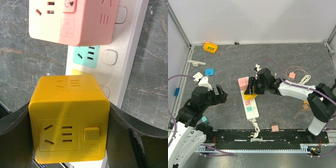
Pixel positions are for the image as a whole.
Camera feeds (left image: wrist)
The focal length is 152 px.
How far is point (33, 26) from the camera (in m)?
0.136
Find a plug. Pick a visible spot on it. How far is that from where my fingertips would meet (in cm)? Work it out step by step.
Where the fingertips would meet: pixel (70, 101), depth ≈ 15.0 cm
Plug: pixel (69, 118), depth ≈ 10.9 cm
Ahead = object depth - fingertip depth = 10.9 - 15.0 = -4.1 cm
Right of the fingertips ≈ 0.0 cm
Down from the fingertips ≈ 0.8 cm
Straight-line distance = √(ahead² + right² + down²) = √((-4.1)² + 0.0² + 0.8²) = 4.2 cm
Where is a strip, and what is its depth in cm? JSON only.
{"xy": [120, 70], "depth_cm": 16.0}
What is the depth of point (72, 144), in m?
0.116
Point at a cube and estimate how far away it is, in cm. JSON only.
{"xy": [72, 21], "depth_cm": 11.1}
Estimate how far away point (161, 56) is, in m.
0.160
